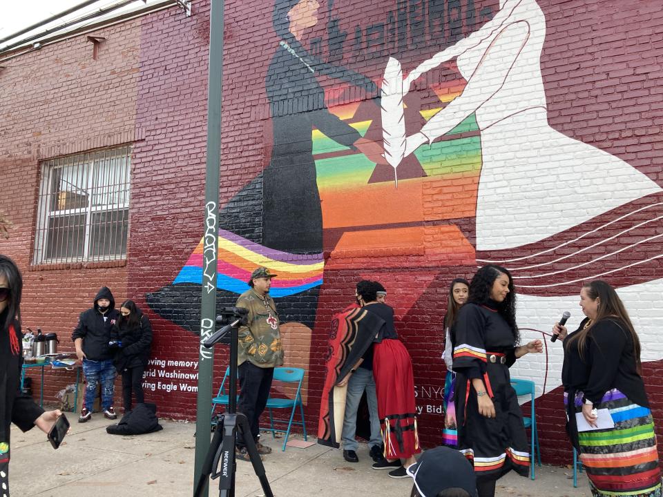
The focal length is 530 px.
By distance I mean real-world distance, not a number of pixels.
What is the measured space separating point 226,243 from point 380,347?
2.99m

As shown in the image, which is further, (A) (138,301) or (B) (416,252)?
(A) (138,301)

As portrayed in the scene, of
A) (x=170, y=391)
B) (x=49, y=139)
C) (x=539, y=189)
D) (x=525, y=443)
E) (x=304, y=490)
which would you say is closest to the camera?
(x=525, y=443)

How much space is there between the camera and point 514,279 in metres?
5.59

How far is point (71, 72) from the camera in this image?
351 inches

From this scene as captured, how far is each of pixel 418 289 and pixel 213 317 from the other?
117 inches

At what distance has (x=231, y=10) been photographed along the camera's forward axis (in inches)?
305

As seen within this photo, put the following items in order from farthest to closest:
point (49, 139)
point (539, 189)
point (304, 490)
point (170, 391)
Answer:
1. point (49, 139)
2. point (170, 391)
3. point (539, 189)
4. point (304, 490)

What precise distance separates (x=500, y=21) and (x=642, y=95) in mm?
1737

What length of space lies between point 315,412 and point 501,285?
11.9 feet

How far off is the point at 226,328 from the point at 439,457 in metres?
1.76

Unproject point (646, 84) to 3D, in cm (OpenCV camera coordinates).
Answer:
(318, -166, 531)

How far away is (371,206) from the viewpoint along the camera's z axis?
645 centimetres

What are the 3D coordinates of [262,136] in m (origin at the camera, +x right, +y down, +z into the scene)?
(-0.96, -1.55, 7.25)

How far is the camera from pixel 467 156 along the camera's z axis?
599cm

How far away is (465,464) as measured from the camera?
6.01 ft

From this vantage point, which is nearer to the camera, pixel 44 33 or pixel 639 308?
pixel 639 308

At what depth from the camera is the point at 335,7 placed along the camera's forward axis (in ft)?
22.8

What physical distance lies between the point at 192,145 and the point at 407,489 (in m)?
5.52

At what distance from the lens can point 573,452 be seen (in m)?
5.02

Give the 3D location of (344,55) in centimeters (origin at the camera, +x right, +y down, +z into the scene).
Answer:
(17, -250, 682)

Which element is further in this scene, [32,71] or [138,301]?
[32,71]

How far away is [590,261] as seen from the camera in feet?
17.5
